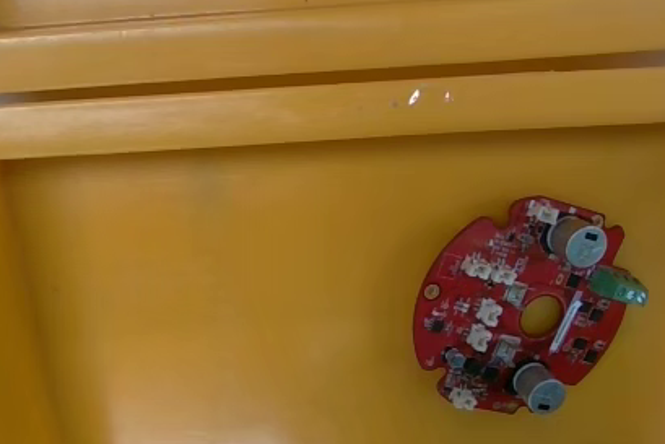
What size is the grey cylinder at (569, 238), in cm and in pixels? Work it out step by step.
True size ≈ 2.0 cm
Edges: (550, 229), (603, 255)
Apparent size = √((603 − 550)² + (255 − 229)²) = 59 px
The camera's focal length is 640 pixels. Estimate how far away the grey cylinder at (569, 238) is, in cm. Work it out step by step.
Depth = focal length × true size / apparent size = 640 × 2.0 / 59 = 21.7 cm
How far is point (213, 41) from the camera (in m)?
0.170
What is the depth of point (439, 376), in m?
0.274
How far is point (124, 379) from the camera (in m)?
0.275
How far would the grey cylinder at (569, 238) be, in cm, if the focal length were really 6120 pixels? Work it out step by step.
Depth = focal length × true size / apparent size = 6120 × 2.0 / 59 = 207.5 cm
